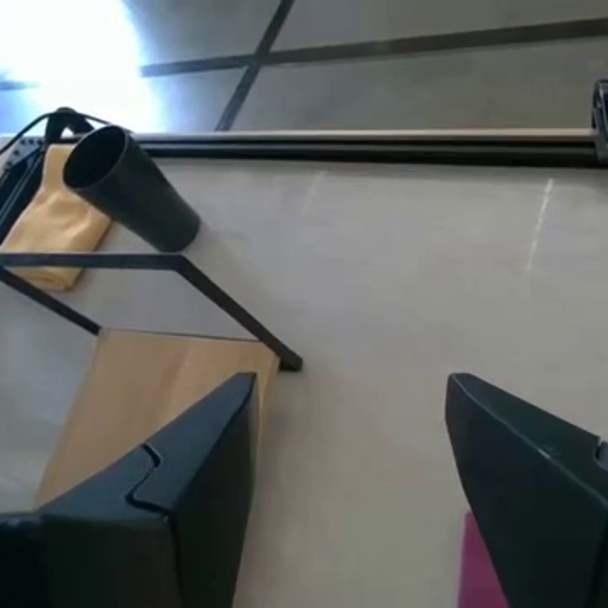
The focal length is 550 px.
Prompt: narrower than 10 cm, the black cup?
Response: yes

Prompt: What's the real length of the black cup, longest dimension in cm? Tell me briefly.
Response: Judging from the image, the black cup is about 14.3 cm long.

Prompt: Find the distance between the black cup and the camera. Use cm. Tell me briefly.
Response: The distance from the camera to the black cup is 49.0 cm.

